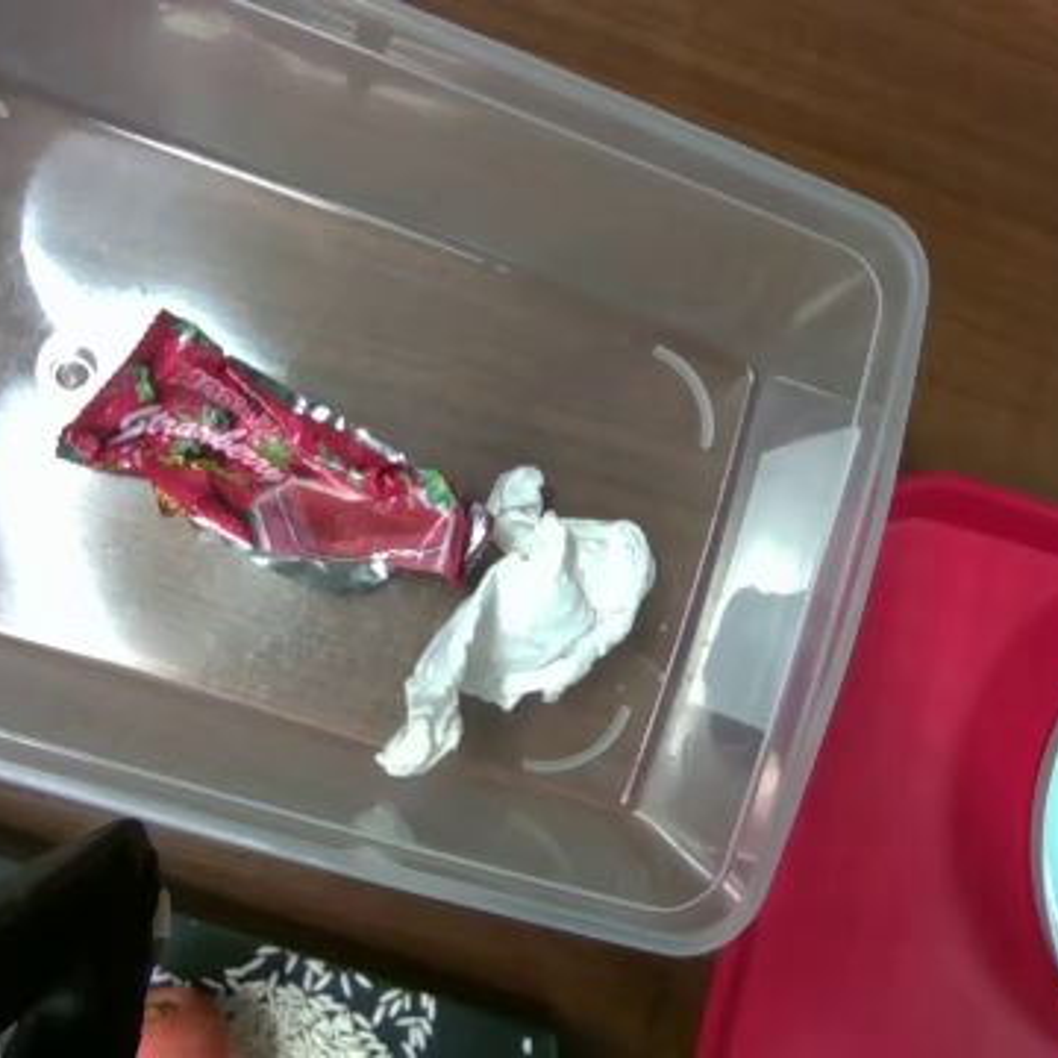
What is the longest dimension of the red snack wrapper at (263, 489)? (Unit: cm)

11.3 cm

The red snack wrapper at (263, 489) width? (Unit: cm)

4.6 cm

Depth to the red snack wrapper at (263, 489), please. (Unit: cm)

27.4 cm

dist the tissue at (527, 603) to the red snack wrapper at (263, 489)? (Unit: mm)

83 mm

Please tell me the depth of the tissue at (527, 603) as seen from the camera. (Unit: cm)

27.2 cm

